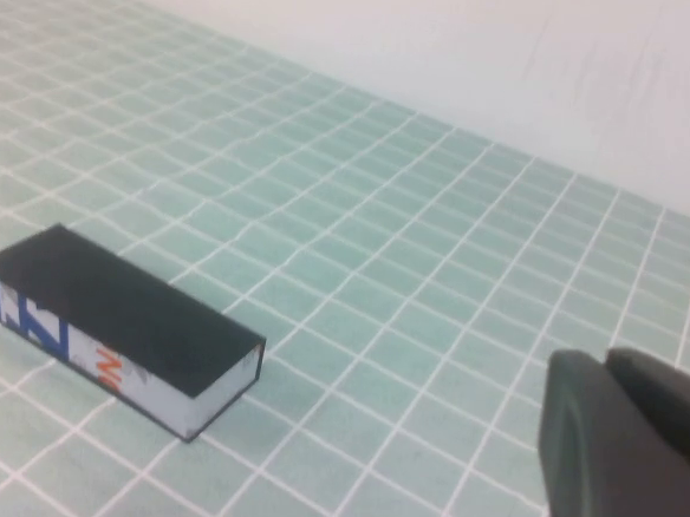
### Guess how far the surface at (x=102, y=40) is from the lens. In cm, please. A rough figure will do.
84

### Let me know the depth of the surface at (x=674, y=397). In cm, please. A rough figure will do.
10

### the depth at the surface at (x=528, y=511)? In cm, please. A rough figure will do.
40

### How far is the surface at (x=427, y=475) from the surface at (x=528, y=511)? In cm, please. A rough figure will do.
6

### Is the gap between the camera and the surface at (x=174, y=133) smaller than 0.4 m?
No.

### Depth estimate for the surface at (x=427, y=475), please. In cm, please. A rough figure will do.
41

